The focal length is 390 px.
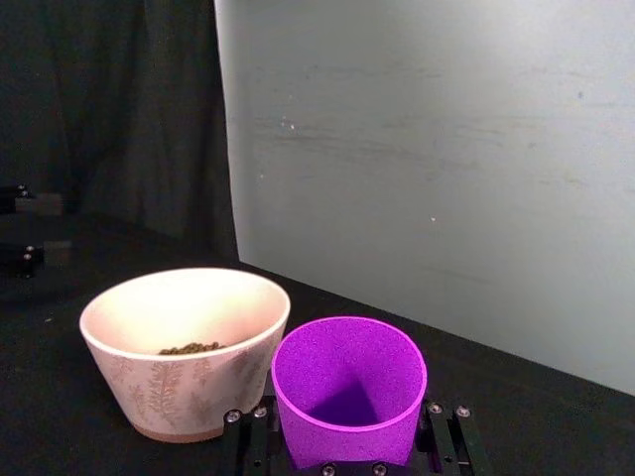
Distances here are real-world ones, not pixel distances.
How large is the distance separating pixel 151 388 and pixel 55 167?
2.404 ft

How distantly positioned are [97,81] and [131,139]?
124 millimetres

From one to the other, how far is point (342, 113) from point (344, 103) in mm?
19

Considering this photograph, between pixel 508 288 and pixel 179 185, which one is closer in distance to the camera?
pixel 508 288

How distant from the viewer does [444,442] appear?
128 mm

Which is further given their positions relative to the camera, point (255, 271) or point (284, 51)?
point (284, 51)

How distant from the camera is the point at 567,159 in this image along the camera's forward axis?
556mm

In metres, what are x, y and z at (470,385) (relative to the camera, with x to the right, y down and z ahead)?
(0.127, 0.121, 0.320)

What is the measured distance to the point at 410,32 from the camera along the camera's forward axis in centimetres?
64.6

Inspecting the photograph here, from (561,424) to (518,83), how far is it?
0.480m

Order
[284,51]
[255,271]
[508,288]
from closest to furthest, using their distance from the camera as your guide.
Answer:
[255,271] → [508,288] → [284,51]

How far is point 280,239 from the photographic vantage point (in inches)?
36.11

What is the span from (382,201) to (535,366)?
442 mm

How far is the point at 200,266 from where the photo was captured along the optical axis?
551 mm

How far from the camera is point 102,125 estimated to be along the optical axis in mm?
799

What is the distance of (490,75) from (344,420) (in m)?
0.592

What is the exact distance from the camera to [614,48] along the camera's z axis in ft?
1.644

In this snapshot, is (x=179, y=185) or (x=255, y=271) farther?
(x=179, y=185)

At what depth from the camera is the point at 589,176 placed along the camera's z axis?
545 millimetres

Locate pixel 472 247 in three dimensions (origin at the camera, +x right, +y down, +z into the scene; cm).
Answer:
(26.5, 1.5, 66.3)

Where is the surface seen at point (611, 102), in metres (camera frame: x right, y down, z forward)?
(0.391, -0.181, 0.514)

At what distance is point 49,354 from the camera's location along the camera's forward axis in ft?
1.101

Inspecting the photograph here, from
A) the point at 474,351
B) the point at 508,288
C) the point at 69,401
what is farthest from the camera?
the point at 508,288
